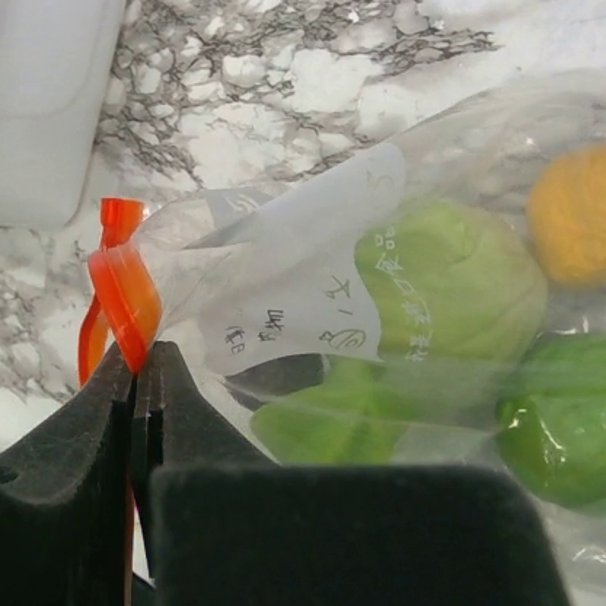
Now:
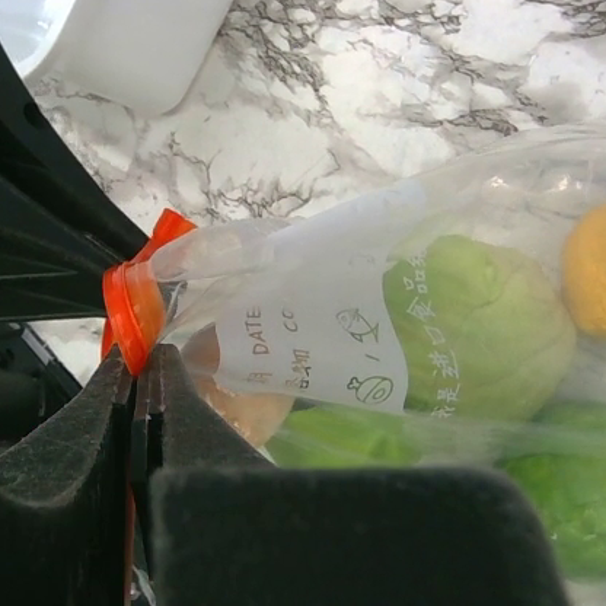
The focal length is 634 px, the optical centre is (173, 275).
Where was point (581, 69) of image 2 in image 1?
[400, 101]
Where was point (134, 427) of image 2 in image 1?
on the gripper
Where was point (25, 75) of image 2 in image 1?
out of view
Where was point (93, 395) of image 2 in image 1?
on the gripper
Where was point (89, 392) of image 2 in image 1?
on the gripper
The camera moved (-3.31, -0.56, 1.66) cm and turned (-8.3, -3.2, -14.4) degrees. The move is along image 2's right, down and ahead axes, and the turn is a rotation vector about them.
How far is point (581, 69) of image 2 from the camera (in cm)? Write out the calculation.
In image 1: (400, 101)
Lens distortion: too large to triangulate
Depth by eye: about 31.9 cm
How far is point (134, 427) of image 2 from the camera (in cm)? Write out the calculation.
In image 1: it moves with the camera, so can't triangulate
Depth by eye: about 9.5 cm
